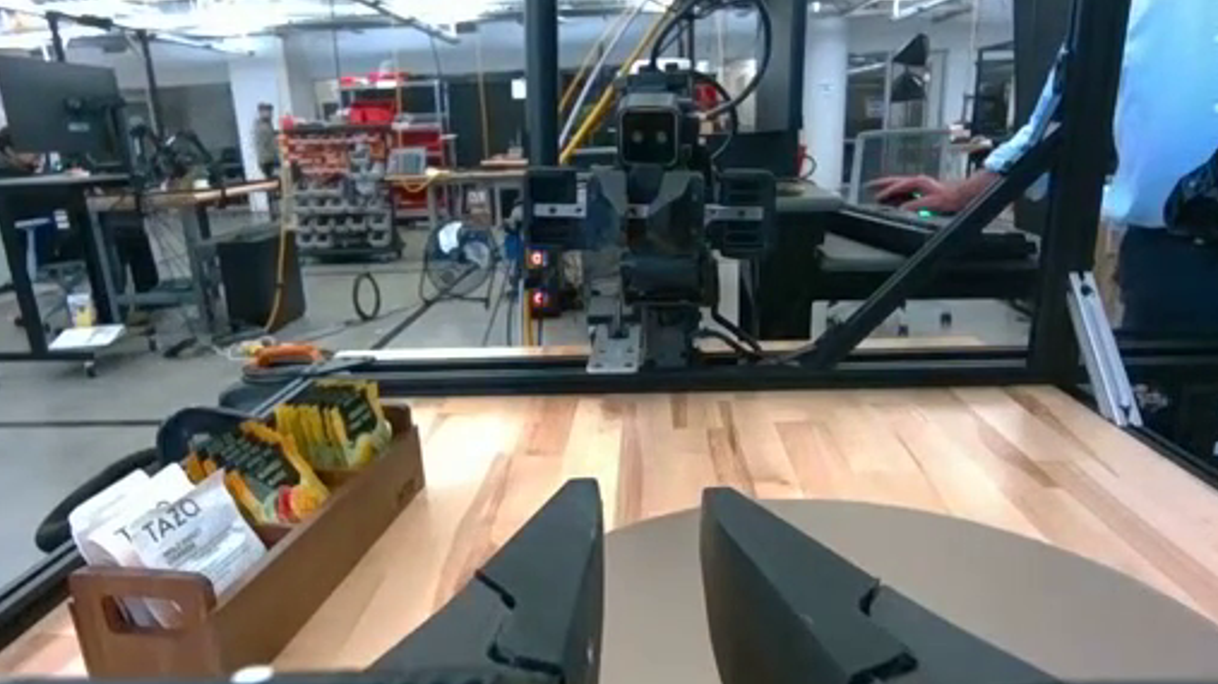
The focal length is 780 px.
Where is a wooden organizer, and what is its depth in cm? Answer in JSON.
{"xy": [231, 634], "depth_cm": 37.6}
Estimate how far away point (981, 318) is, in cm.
83.3
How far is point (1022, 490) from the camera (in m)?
0.537
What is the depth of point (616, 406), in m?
0.728
